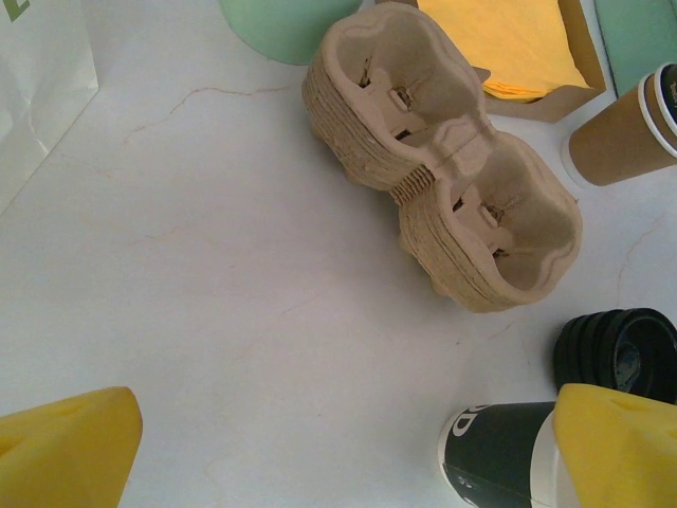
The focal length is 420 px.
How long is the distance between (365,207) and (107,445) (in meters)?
0.257

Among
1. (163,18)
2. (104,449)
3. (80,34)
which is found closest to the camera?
(104,449)

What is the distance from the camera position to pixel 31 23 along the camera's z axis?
17.7cm

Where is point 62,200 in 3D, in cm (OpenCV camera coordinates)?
(-16.1, -3.1, 24.0)

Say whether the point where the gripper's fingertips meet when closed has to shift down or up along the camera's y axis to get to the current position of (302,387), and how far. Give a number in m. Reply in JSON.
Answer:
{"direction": "down", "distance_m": 0.051}

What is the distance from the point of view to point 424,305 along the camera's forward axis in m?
0.317

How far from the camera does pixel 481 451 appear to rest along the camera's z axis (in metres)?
0.244

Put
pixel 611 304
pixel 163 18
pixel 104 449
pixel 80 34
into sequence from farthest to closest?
pixel 611 304
pixel 163 18
pixel 80 34
pixel 104 449

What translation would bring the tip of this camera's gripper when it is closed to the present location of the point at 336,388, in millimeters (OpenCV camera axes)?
(-3, 54, 180)

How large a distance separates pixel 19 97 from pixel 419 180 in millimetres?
211

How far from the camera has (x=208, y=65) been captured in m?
0.300

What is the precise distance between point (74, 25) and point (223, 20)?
0.132m

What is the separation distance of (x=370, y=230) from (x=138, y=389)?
0.186m

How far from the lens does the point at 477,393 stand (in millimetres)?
315

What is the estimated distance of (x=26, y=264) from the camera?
0.737 feet

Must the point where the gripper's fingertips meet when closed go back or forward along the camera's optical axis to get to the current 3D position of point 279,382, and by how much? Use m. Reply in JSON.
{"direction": "forward", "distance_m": 0.167}

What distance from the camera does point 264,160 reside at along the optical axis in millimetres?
297

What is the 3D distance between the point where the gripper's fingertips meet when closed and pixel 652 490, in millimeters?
56

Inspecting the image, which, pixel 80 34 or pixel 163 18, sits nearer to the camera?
pixel 80 34

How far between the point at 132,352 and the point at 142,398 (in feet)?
0.084

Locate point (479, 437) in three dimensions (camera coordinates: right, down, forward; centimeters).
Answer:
(8.6, 11.2, 25.2)

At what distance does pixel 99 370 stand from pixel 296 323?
115 millimetres

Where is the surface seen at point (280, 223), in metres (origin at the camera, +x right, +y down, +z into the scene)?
(-0.040, -0.021, 0.289)

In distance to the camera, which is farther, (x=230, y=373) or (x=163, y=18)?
(x=163, y=18)

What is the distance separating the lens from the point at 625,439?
0.072 metres

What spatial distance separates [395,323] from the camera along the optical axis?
0.995 ft

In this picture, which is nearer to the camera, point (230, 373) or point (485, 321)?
point (230, 373)
